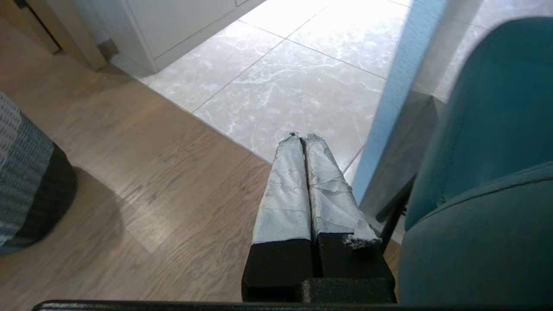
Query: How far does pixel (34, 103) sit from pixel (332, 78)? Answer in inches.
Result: 52.0 inches
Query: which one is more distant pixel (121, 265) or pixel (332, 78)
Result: pixel (332, 78)
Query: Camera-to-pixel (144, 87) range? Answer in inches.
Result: 48.5 inches
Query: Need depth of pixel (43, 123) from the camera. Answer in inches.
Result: 45.5 inches
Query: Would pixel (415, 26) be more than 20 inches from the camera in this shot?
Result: no
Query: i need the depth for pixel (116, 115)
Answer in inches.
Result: 45.2 inches
